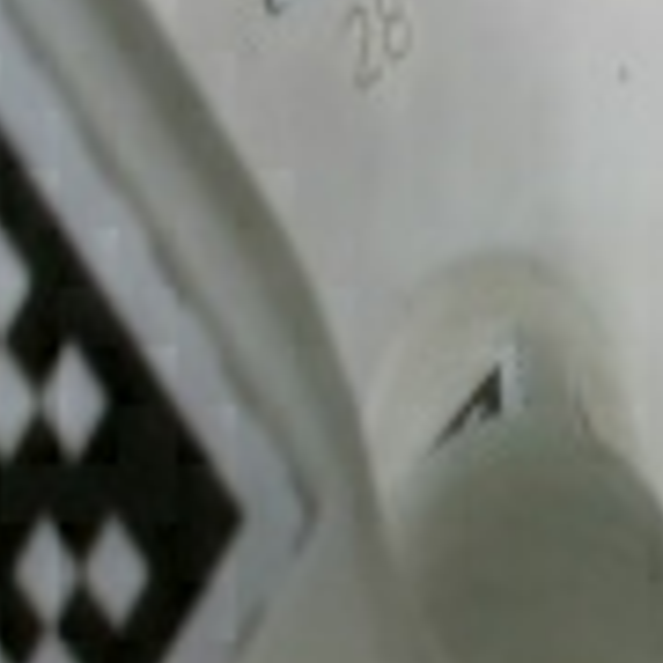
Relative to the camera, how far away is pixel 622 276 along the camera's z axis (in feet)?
0.55

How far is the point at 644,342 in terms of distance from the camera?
0.548 ft

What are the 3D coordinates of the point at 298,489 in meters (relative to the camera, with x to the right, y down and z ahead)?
(-0.002, 0.005, 0.060)

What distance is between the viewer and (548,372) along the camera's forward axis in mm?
132

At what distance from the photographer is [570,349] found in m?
0.14

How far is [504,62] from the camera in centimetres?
16.5

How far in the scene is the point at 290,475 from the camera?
6.0 cm

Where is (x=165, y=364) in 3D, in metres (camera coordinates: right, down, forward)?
(-0.008, 0.001, 0.059)

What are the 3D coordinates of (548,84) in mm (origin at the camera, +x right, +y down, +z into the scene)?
(31, -20, 164)

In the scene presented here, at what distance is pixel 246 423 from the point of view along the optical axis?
60mm

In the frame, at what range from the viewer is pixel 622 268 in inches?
6.54

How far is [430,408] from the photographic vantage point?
0.14 m

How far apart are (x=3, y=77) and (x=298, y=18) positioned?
0.11 metres
